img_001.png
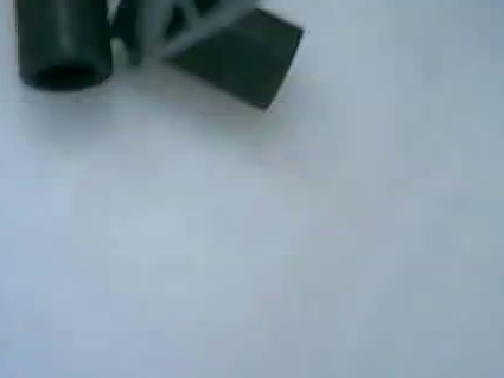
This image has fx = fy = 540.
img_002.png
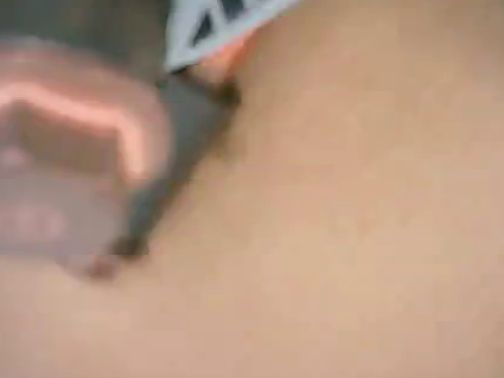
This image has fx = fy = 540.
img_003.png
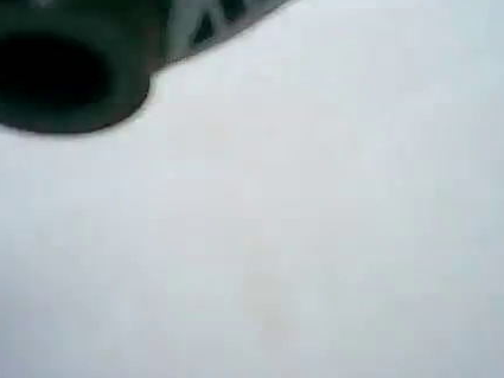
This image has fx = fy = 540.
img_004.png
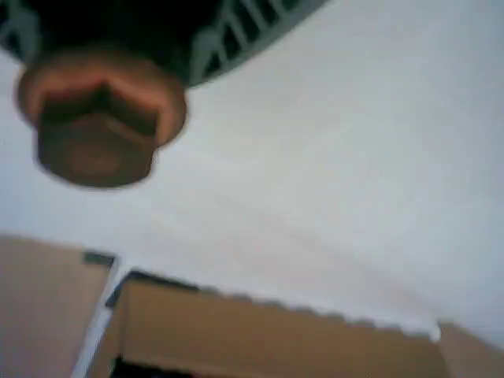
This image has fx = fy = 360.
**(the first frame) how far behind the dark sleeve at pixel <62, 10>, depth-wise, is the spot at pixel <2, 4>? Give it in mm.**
It's 48 mm farther away.

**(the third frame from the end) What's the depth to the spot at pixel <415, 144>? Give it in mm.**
Estimated at 195 mm.

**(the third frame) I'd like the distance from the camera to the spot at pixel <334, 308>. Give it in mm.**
It's 219 mm away.

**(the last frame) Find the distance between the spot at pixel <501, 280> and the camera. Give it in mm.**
I'd say 253 mm.

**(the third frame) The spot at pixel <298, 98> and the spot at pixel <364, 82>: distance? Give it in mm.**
I get 25 mm.

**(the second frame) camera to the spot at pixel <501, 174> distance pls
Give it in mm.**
192 mm.

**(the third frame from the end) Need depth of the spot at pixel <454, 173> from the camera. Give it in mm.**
About 195 mm from the camera.

